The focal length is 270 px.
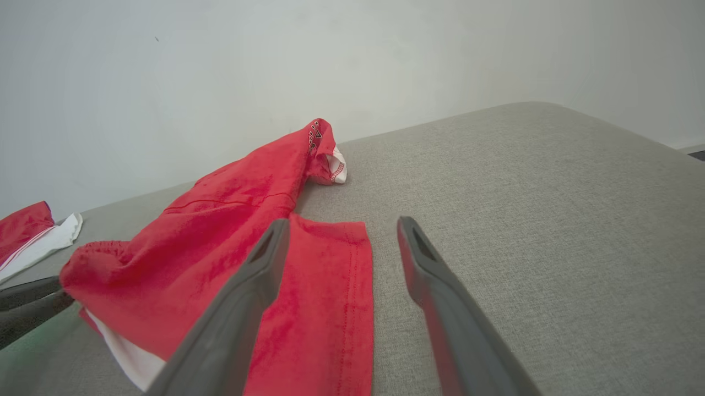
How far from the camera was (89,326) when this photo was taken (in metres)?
0.234

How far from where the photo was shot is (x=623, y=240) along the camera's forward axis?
0.180 metres

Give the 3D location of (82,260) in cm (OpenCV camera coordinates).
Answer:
(-24.4, 3.8, 23.3)

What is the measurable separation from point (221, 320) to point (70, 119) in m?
0.849

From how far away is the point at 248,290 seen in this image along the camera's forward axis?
0.078 meters

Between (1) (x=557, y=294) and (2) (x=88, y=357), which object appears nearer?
(1) (x=557, y=294)

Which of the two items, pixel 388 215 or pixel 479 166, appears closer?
pixel 388 215

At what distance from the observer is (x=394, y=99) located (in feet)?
1.913

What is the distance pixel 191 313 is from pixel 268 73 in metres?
0.510

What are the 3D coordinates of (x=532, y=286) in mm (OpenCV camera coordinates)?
(116, 44, 174)

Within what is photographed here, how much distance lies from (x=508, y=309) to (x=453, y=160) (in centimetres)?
19.4

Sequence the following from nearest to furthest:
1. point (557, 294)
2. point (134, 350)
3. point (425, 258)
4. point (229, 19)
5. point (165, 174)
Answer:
1. point (425, 258)
2. point (557, 294)
3. point (134, 350)
4. point (229, 19)
5. point (165, 174)

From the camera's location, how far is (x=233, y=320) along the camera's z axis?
0.068 meters

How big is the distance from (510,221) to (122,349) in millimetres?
320

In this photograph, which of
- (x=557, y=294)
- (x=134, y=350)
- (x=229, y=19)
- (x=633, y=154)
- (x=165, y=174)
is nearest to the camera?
(x=557, y=294)

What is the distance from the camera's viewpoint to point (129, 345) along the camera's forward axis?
7.79 inches

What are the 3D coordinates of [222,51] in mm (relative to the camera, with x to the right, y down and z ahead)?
(-263, -334, 528)

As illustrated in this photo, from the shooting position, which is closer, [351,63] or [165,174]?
[351,63]

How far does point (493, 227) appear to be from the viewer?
0.718 feet

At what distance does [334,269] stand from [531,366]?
0.465ft

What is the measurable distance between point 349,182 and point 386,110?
34.6 centimetres

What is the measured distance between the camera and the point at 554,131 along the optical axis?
0.328m

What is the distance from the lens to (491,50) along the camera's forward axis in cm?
53.5
